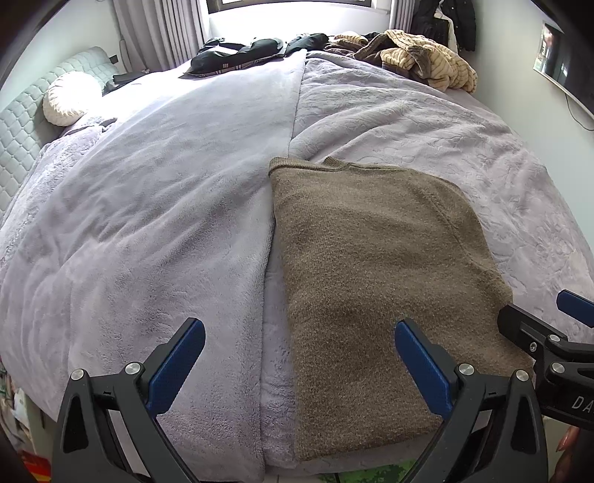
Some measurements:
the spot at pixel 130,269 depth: 7.7 inches
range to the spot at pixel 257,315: 7.3 inches
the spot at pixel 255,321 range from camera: 7.1 inches
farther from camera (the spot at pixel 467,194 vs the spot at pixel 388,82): The spot at pixel 388,82
